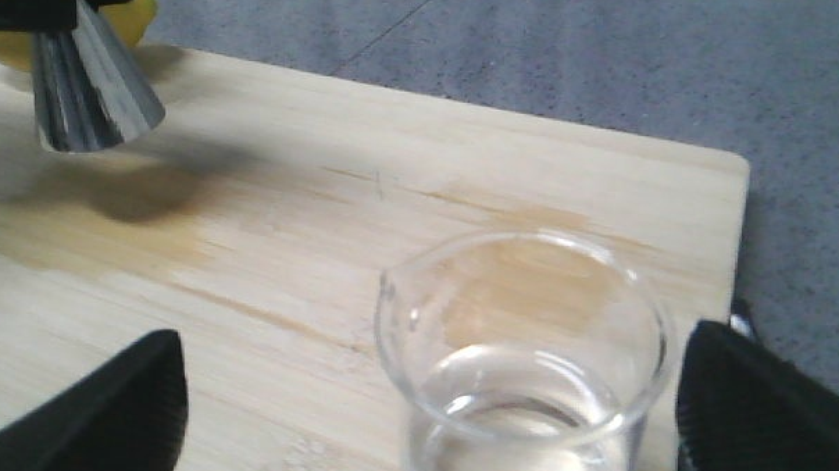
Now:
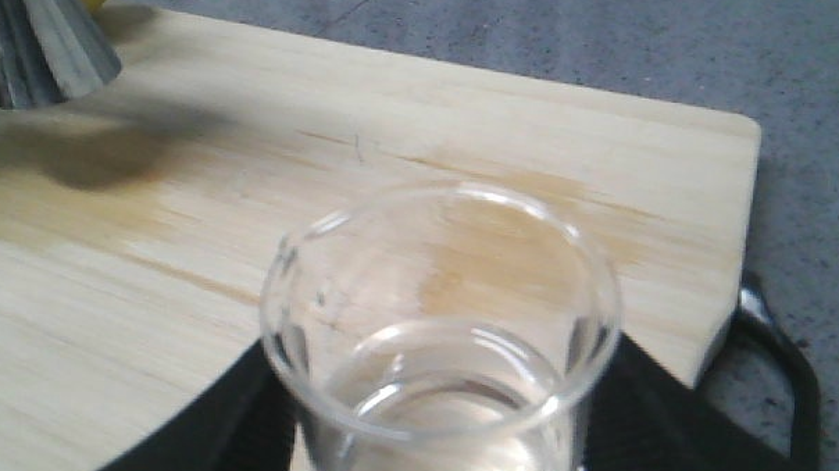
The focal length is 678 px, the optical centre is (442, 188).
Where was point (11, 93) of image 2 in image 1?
[67, 136]
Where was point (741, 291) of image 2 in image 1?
[731, 316]
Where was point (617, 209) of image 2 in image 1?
[618, 241]
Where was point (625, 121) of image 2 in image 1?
[625, 158]
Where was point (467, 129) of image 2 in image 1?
[479, 166]
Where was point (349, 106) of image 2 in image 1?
[369, 143]
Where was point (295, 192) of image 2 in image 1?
[323, 225]
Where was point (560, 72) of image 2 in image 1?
[563, 109]
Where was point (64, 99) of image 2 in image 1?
[116, 143]
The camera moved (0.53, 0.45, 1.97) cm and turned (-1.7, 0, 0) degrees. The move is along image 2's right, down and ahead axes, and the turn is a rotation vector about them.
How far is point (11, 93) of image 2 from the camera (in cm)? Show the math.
Match in image 1: (67, 136)
Lens distortion: small
Without the rotation = (67, 136) rotated by (1.7, 0, 0) degrees = (66, 116)
Shift in x = 66 - 11 = 55 px
Pixels from centre = 66 - 442 = -376 px
Depth = (focal length * move right - pixels from centre * move ahead) / shift = (678 * 0.53 - (-376) * 1.97) / 55 = (359.34 - (-740.72)) / 55 = 1100.06 / 55 = 20.0 cm
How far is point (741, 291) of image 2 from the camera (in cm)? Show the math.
Match in image 1: (731, 316)
Lens distortion: small
Without the rotation = (731, 316) rotated by (1.7, 0, 0) degrees = (730, 295)
Shift in x = 730 - 741 = -11 px
Pixels from centre = 730 - 442 = 288 px
Depth = (focal length * move right - pixels from centre * move ahead) / shift = (678 * 0.53 - 288 * 1.97) / (-11) = (359.34 - 567.36) / (-11) = -208.02 / (-11) = 18.9 cm
